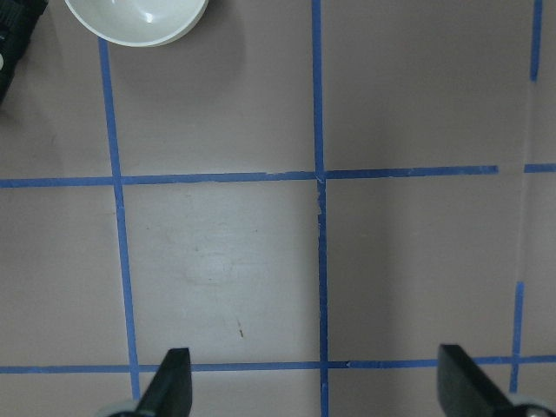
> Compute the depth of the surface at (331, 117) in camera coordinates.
46.2 centimeters
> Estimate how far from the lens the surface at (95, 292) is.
49.8 centimeters
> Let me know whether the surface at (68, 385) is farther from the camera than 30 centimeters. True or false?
True
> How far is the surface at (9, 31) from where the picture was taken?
43.1 centimeters
